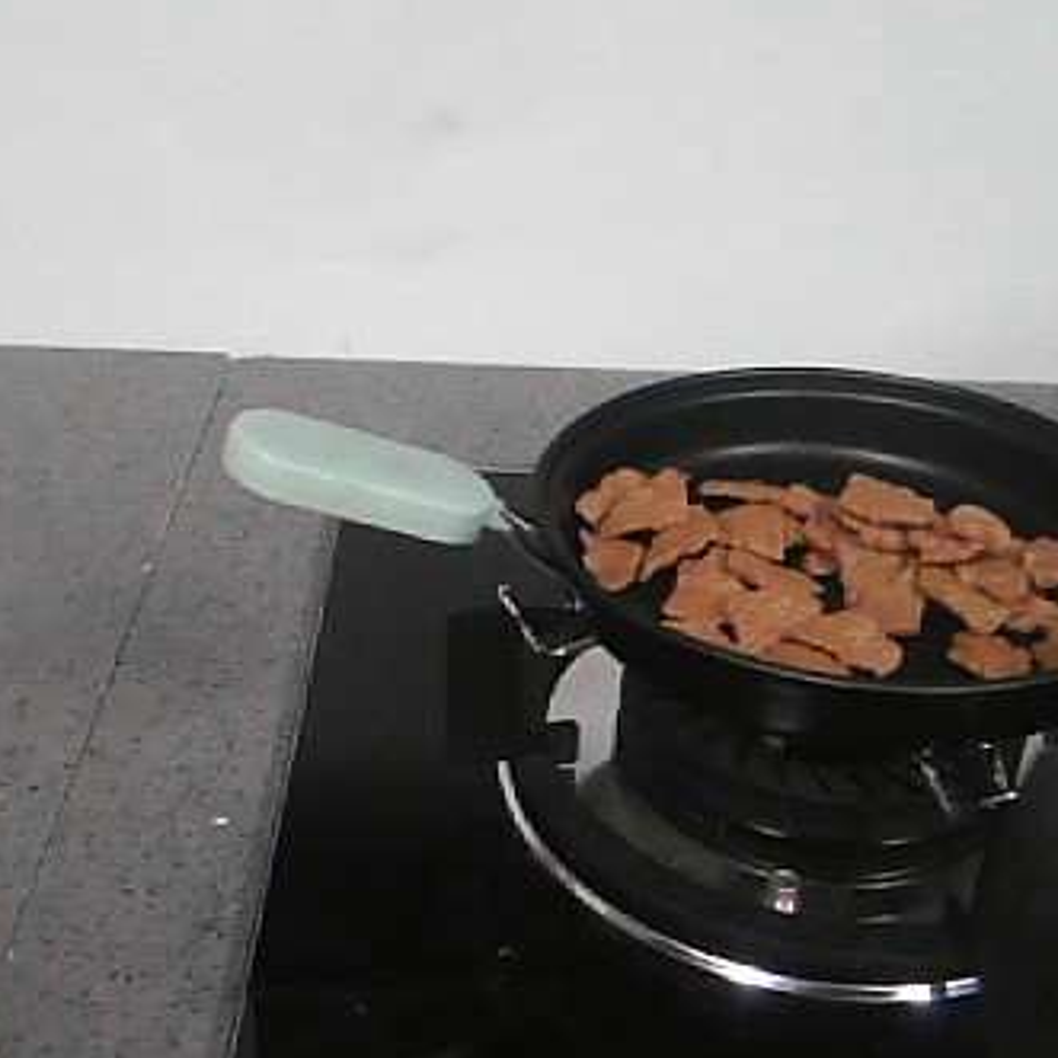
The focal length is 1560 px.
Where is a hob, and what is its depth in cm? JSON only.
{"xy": [429, 1050], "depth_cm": 35.9}
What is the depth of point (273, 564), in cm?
53.7
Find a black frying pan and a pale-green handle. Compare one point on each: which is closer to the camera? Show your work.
Black frying pan: pixel (877, 538), depth ≈ 40.9 cm
Pale-green handle: pixel (359, 477), depth ≈ 35.9 cm
Comparison: 35.9 < 40.9
Closer: pale-green handle
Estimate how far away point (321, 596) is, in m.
0.52
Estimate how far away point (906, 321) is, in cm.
66.8
